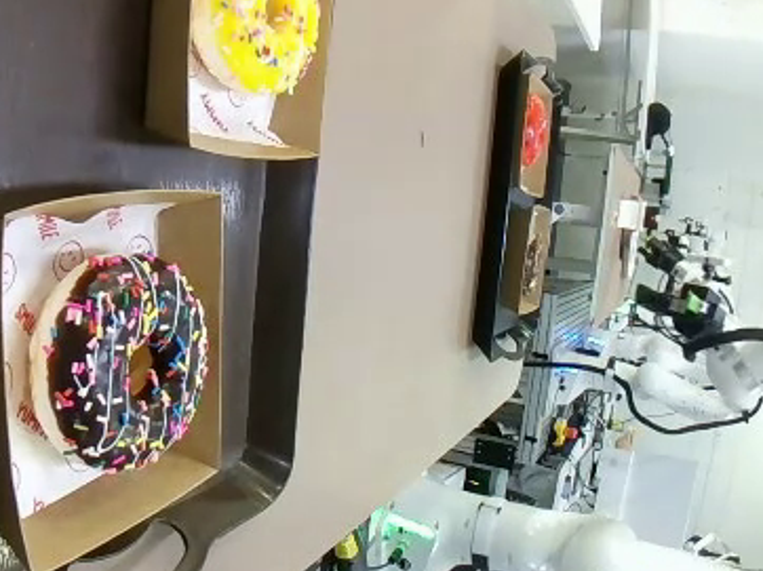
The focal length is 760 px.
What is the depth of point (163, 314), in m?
0.316
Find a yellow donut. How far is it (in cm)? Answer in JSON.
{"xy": [258, 7], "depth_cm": 33.7}
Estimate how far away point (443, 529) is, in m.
1.137
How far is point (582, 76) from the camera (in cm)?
433.9
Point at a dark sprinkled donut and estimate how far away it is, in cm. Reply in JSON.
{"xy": [119, 361], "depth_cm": 29.5}
